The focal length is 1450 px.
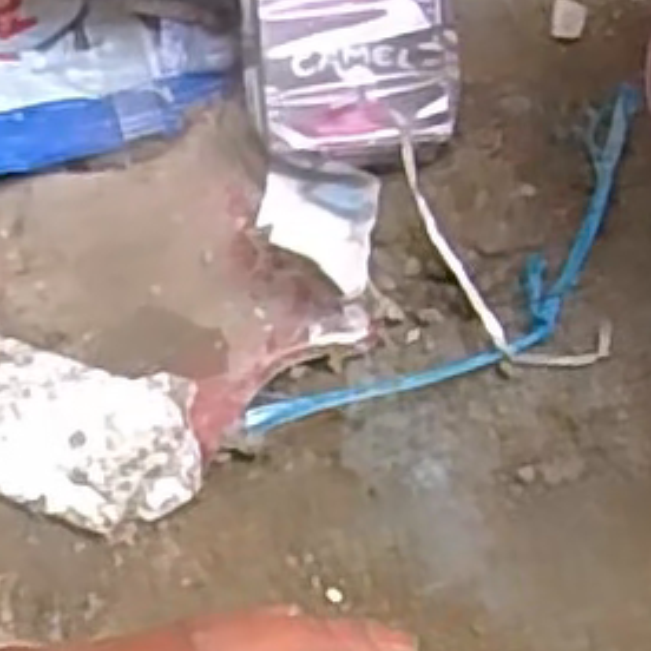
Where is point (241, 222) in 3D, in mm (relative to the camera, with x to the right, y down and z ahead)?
(-26, -33, 467)

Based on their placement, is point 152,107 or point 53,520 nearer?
point 53,520

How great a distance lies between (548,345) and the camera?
449 millimetres

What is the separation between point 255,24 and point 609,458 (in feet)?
0.586

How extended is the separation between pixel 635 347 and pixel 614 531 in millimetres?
59

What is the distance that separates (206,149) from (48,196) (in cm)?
5.3

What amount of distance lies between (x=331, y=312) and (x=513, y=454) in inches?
2.81

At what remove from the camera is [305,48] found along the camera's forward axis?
18.41 inches

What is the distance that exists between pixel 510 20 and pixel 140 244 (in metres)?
0.144

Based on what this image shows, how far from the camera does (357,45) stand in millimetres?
467

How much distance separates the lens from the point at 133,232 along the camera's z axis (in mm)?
471

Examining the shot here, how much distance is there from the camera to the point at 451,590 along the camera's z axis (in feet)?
1.417

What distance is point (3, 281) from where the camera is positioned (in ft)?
1.535

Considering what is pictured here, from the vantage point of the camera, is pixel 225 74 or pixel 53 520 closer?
pixel 53 520

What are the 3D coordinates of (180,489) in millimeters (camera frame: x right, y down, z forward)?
(-43, 49, 441)

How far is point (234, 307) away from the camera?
1.502 feet

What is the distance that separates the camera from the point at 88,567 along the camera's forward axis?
433 millimetres

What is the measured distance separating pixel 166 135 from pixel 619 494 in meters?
0.186

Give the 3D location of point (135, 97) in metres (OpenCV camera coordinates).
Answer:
(-0.062, -0.075, 0.483)

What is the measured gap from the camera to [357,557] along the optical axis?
43.7cm
